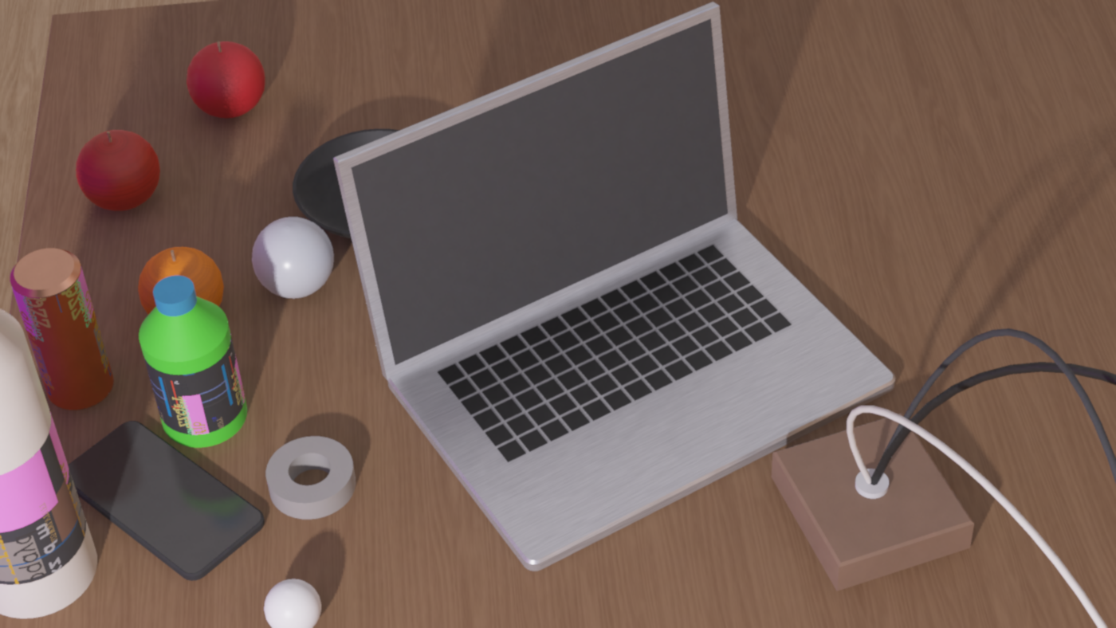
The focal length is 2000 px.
Operator: Where along the depth axis is the ball at x=292, y=605, counting from the camera (m)?
Robot: 1.39 meters
Operator: How far away does the point at x=441, y=215 sit from the point where this was shot (m)?
Robot: 1.52 meters
Operator: depth of the bottle at x=192, y=366
(in m)
Robot: 1.48 meters
Operator: distance camera the point at x=562, y=219
(in m)
Robot: 1.59 meters
Operator: Depth of the can at x=62, y=328 from the viewer (m)?
Robot: 1.51 meters
Operator: How far apart are the bottle at x=192, y=366 and the ball at x=292, y=605 in real space, point to point (m)?
Robot: 0.21 meters
